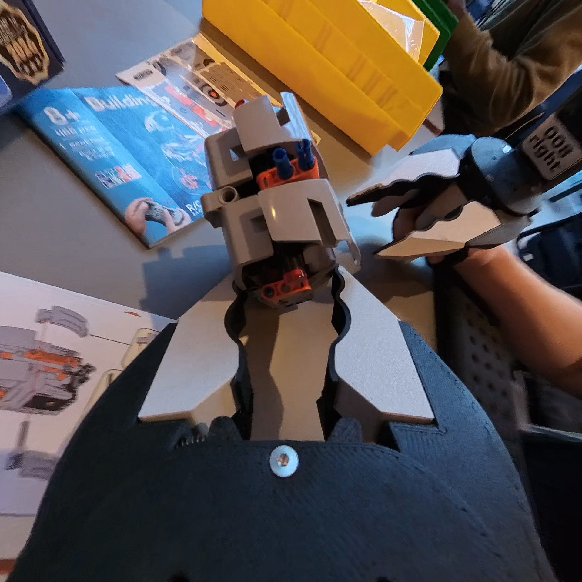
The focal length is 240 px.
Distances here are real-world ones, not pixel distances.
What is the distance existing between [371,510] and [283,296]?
0.228ft

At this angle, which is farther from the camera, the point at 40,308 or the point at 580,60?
the point at 580,60

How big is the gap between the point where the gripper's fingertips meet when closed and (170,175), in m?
0.124

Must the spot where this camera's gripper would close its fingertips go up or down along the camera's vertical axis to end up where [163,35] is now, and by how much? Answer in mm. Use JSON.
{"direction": "up", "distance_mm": 239}

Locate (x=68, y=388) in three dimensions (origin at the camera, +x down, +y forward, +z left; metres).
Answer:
(0.049, 0.122, 0.112)

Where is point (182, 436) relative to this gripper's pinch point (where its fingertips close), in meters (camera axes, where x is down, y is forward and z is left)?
(0.050, -0.093, 0.026)

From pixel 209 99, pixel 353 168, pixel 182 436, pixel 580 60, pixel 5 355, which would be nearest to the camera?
pixel 182 436

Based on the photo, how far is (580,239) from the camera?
1.321 metres

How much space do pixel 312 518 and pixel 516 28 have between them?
44.32 inches

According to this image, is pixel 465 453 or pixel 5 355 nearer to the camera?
pixel 465 453

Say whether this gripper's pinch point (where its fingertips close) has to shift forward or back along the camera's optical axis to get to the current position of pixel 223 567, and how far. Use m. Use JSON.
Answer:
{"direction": "back", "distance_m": 0.115}

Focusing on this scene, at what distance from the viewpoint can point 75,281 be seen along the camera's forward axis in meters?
0.140

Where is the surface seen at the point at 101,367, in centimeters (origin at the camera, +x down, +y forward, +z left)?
(4.1, 13.1, 10.2)

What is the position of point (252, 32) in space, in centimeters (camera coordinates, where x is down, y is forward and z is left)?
(-29.4, 27.8, 4.4)

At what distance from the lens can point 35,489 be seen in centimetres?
10.5

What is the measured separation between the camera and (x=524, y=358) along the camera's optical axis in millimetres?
327

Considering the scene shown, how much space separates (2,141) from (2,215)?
0.170 feet

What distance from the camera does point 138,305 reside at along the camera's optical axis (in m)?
0.150

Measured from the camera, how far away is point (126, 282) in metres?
0.152

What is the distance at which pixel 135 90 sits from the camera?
20.1cm

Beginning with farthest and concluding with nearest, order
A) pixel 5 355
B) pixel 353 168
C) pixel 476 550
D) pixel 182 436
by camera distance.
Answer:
pixel 353 168 > pixel 5 355 > pixel 182 436 > pixel 476 550

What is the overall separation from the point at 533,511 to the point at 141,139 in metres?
0.462

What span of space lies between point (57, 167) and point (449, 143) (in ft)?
0.931

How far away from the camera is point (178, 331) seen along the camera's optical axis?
3.49 inches

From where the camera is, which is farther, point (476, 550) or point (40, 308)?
point (40, 308)

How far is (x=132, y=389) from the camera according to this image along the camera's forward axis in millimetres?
69

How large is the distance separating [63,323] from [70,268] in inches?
1.30
